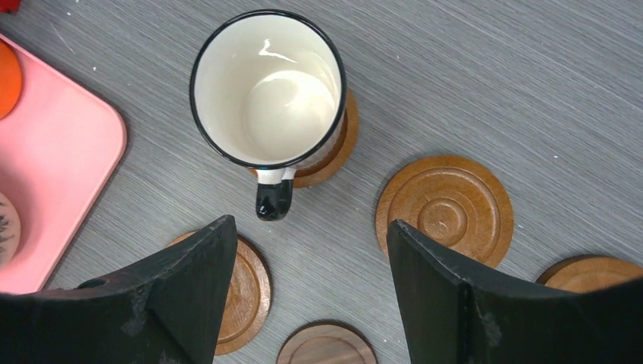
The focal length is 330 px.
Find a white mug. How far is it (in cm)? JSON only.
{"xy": [268, 89], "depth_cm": 27.0}
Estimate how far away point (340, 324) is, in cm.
28.3
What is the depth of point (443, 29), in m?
0.274
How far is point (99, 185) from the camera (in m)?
0.288
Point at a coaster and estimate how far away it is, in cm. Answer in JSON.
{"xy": [445, 195], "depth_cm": 26.7}
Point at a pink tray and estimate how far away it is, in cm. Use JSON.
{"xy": [63, 128], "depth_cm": 29.7}
